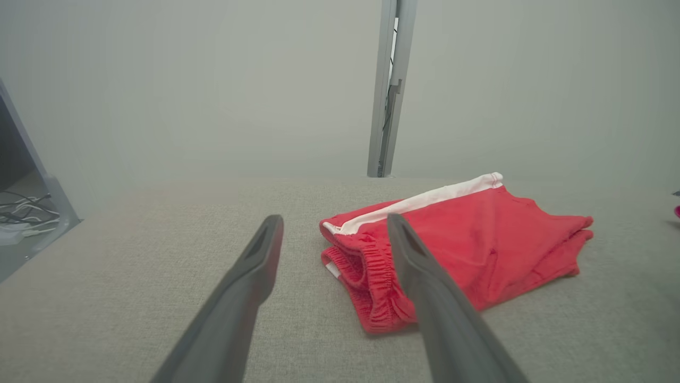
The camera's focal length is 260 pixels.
depth from camera for the surface at x=308, y=227
Answer: ~305 mm
Relative to the camera, is the gathered elastic waistband seen at x=366, y=266 farther off than the surface at x=81, y=156?
Answer: No
What's the distance from my viewpoint to the surface at x=364, y=56?
Answer: ~599 mm
Would you say the surface at x=386, y=306 is behind the surface at x=196, y=168, depth-wise, from the camera's view?
Answer: No
Estimate the distance between the camera and the surface at x=203, y=187.
Answer: ~402 mm
Quick check: how far is the surface at x=364, y=56 from the gathered elastic waistband seen at x=366, y=266?
Answer: ~561 mm
